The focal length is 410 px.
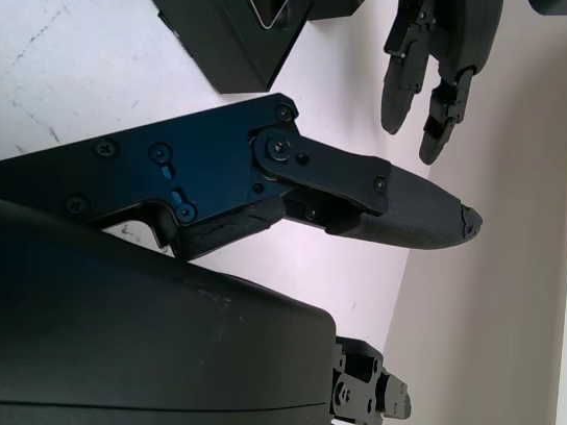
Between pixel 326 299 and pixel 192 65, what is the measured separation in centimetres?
27.5

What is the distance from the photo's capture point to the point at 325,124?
0.377 meters

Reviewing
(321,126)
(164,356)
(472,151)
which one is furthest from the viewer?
(472,151)

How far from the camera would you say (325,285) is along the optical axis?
1.384ft

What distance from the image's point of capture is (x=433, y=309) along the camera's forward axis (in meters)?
0.647

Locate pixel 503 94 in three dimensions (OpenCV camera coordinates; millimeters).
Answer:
(426, -229, 763)

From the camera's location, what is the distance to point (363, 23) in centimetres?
41.4

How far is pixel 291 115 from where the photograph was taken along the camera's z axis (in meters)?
0.094

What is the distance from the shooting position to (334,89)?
380mm

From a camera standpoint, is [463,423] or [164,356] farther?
[463,423]

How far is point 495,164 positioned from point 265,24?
65.1 centimetres

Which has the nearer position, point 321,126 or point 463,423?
point 321,126

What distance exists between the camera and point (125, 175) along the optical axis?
0.077 meters

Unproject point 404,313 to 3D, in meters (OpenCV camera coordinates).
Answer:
(0.192, 0.159, 0.638)

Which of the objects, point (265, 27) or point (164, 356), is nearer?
point (164, 356)

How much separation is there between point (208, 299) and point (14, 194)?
0.036 m

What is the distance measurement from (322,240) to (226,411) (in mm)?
334

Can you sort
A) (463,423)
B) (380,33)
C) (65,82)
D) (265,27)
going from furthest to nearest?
(463,423) → (380,33) → (265,27) → (65,82)

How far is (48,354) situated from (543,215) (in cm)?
79.0

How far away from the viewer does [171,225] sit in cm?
8.3

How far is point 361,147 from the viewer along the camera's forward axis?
44.8 centimetres

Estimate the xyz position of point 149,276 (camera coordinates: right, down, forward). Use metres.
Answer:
(-0.020, 0.010, 0.063)

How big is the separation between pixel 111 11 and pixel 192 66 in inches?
2.09
